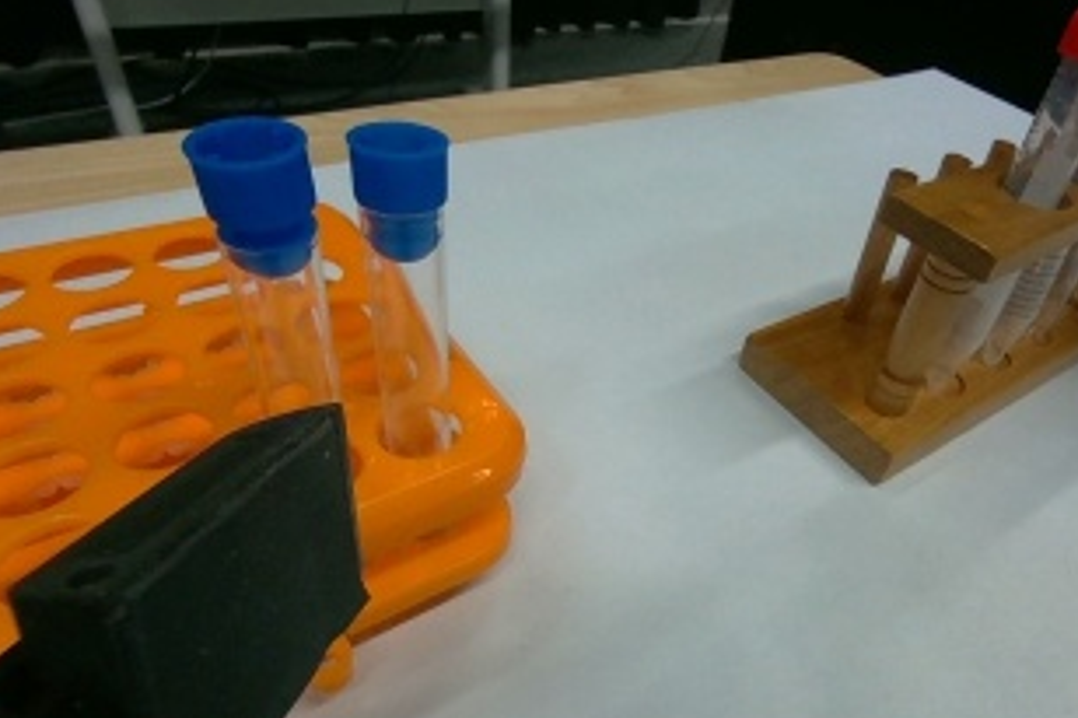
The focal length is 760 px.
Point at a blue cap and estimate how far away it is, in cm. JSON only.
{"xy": [243, 152], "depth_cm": 11.1}
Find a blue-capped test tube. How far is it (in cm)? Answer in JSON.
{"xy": [400, 152], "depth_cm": 12.2}
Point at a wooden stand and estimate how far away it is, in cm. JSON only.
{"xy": [817, 355], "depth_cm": 26.4}
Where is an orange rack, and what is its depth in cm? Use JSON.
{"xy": [78, 355], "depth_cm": 16.8}
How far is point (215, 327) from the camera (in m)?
0.182
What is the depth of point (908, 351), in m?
0.231
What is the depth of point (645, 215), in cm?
34.9
